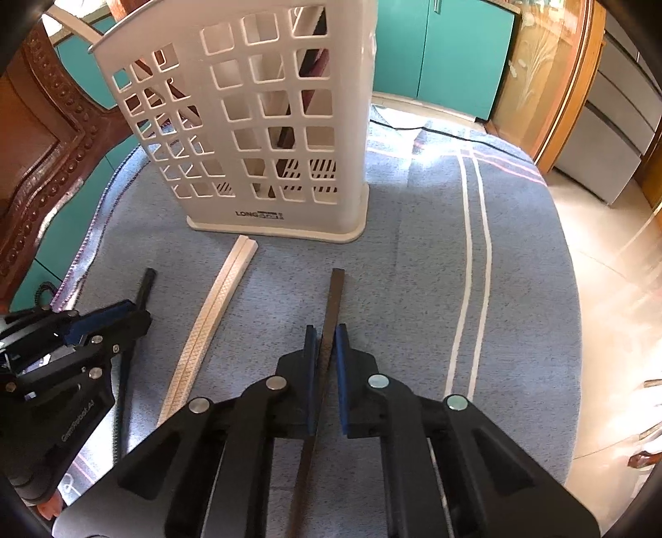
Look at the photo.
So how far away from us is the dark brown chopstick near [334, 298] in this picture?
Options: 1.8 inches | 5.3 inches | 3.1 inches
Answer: 5.3 inches
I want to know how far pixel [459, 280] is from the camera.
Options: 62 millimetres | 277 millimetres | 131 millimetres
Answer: 131 millimetres
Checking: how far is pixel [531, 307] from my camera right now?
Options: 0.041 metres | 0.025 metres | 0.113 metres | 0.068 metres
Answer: 0.113 metres
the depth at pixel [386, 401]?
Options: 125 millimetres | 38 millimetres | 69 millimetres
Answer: 69 millimetres
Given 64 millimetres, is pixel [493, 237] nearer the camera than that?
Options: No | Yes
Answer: No
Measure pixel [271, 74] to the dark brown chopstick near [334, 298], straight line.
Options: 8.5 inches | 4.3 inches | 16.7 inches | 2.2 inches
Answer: 4.3 inches
